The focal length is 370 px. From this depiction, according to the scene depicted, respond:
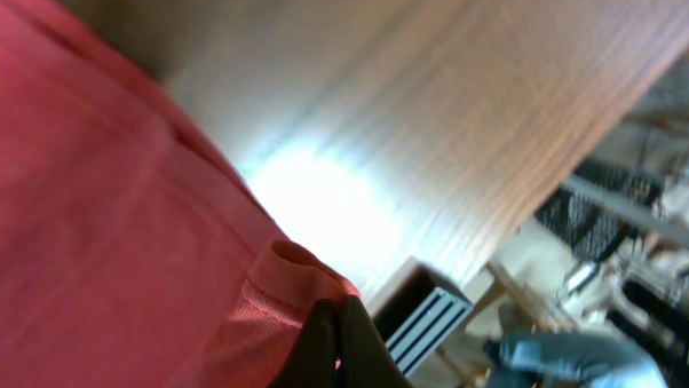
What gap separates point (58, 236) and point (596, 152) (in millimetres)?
1952

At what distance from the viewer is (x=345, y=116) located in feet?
0.693

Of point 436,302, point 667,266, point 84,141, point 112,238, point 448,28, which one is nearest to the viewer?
point 84,141

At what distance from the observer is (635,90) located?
0.301m

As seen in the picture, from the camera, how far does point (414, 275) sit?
11.92 inches

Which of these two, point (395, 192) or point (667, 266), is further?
point (667, 266)

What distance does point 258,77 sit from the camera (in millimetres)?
182

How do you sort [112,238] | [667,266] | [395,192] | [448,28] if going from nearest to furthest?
[112,238] < [448,28] < [395,192] < [667,266]

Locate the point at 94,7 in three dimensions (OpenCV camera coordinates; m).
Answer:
(-0.101, -0.075, 0.145)

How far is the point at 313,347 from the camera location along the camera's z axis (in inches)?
2.66

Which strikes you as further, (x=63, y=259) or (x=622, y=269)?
(x=622, y=269)

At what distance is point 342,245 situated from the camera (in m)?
0.257

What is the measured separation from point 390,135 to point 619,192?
158.0 cm

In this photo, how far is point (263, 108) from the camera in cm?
19.1

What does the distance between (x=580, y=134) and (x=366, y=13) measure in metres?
0.215

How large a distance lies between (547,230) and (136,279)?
1.875 meters

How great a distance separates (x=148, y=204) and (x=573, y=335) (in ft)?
4.360

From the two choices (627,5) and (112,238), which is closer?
(112,238)

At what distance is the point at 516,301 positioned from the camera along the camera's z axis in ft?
4.909

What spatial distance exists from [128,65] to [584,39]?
27.9cm

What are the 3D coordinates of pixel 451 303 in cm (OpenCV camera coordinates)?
(8.8, 9.1, 31.0)

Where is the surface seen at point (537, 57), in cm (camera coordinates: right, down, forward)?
(12.7, -9.0, 24.5)

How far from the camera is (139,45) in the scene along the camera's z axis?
0.515 feet
